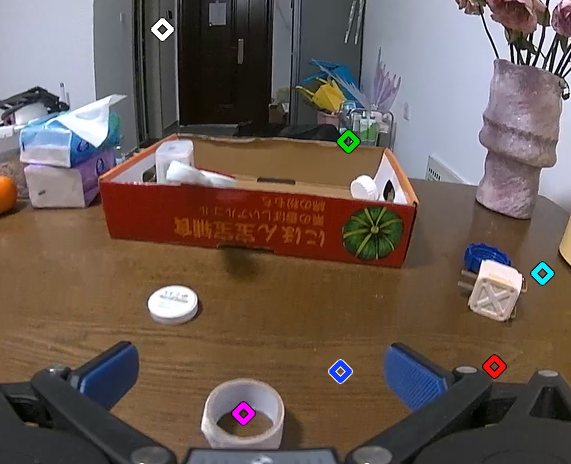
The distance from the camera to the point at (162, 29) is 3.662 m.
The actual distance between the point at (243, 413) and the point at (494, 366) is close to 0.191 m.
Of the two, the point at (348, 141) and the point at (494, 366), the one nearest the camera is the point at (494, 366).
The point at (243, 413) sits 0.205 m from the camera.
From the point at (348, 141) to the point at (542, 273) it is 1.725 m.
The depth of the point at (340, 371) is 0.242 m.
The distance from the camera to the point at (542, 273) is 0.375 m.
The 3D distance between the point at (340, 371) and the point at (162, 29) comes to 4.392 m.
